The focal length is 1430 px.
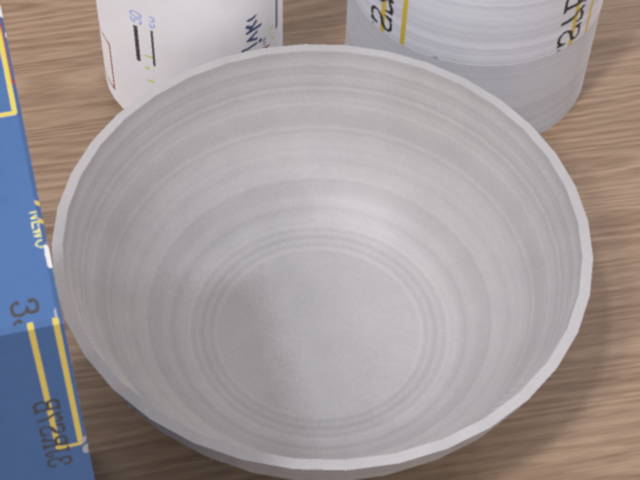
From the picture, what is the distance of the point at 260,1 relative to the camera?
460 millimetres

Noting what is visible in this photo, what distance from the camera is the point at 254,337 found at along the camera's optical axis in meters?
0.441

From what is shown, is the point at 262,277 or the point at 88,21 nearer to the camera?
the point at 262,277

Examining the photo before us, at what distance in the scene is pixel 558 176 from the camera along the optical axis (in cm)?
42.2

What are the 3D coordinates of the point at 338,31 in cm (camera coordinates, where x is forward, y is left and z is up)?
(53.2, -0.7, 7.8)

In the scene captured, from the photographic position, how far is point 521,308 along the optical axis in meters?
0.426

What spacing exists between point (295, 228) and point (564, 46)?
0.352ft

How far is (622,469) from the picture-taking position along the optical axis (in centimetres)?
42.1

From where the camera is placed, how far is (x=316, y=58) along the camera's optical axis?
453 mm

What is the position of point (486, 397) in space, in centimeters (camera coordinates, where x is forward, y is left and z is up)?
(40.8, -4.7, -4.5)

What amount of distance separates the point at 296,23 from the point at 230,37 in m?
0.077

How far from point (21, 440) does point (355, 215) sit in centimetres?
22.3

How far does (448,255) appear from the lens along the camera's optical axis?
45.4 cm

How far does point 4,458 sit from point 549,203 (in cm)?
21.3

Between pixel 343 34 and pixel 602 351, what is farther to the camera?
pixel 343 34

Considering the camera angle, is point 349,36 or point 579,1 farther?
point 349,36

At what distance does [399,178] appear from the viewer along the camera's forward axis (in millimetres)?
463

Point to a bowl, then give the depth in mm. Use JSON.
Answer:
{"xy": [322, 260], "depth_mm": 460}
